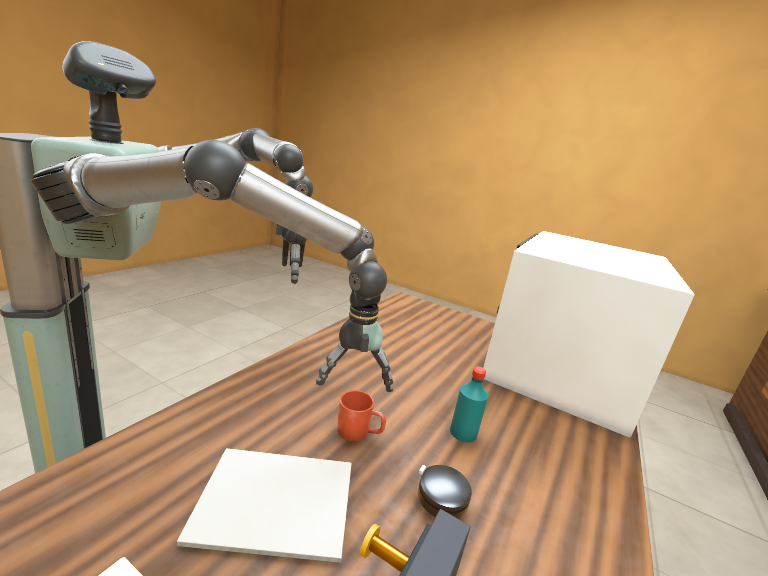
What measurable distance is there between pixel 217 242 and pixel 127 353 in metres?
2.34

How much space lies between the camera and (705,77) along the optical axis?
2756 mm

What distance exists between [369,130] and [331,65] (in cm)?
84.8

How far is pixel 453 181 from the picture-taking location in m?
3.83

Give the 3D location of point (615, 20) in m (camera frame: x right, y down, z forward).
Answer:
(1.773, -2.049, 2.933)

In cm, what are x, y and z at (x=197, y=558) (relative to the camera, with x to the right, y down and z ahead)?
(-28.8, 41.8, 59.1)

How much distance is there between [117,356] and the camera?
2.38m

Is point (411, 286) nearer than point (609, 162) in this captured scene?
No

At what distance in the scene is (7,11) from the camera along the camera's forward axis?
100.89 inches

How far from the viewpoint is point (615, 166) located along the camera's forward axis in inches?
123.64

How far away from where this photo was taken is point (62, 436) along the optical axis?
107.3 cm

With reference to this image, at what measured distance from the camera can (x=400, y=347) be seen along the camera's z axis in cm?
132.9

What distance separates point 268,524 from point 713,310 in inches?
145.37

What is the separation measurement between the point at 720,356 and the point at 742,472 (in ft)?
3.95

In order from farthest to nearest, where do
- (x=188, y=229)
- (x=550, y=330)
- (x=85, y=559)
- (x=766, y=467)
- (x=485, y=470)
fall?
1. (x=188, y=229)
2. (x=766, y=467)
3. (x=550, y=330)
4. (x=485, y=470)
5. (x=85, y=559)

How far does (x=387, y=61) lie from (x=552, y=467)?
13.332 ft

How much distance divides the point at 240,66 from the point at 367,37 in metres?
1.41

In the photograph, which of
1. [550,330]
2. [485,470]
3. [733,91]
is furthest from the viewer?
[733,91]

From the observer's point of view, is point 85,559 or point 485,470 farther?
point 485,470

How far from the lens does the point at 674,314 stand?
0.92 meters

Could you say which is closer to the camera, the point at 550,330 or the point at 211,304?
the point at 550,330

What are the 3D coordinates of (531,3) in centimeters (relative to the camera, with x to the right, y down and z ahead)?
(122.3, -235.8, 317.4)

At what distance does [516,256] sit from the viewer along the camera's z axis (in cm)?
107.3
